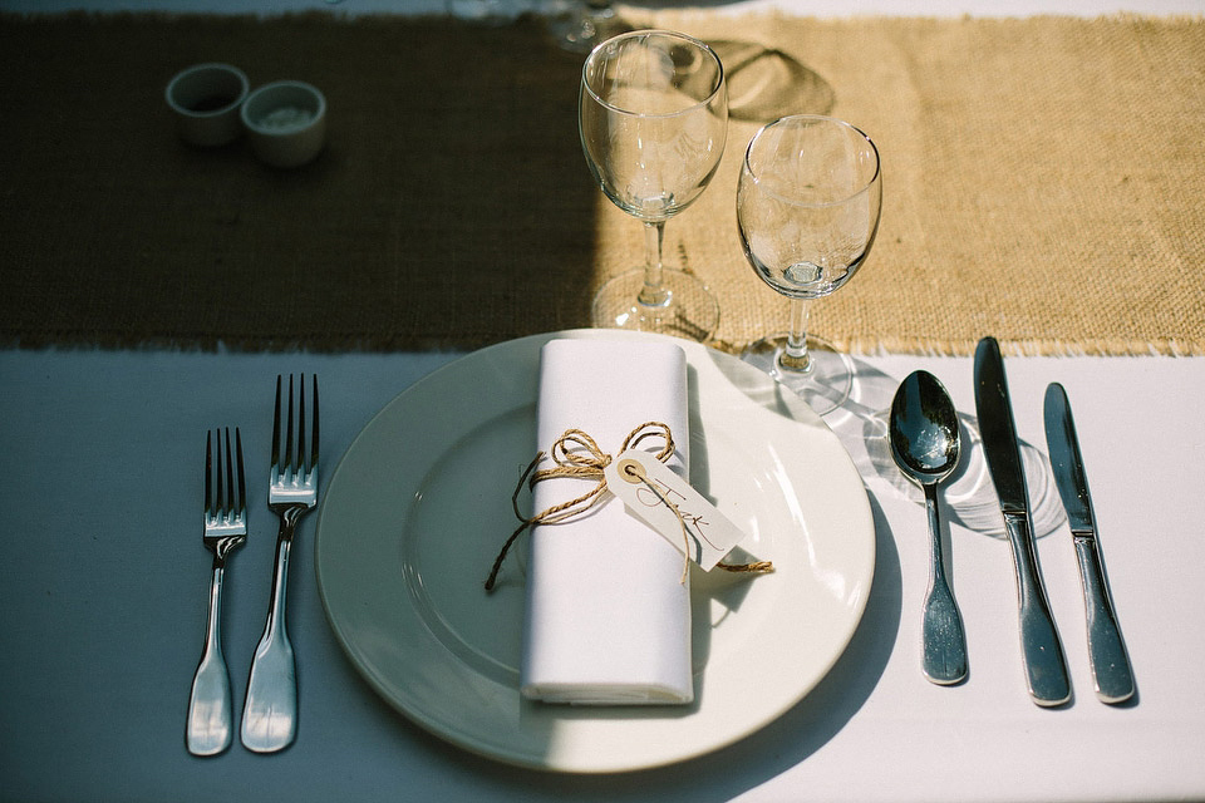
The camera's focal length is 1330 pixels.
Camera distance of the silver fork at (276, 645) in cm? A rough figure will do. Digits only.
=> 63
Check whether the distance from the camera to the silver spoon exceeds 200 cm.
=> no
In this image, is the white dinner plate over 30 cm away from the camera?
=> yes
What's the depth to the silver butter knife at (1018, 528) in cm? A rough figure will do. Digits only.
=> 67
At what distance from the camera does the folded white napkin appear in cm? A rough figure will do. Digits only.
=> 62
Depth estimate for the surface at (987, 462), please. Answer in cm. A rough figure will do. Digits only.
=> 70
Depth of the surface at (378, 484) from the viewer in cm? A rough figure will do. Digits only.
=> 66
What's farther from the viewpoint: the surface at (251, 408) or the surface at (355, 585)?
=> surface at (251, 408)
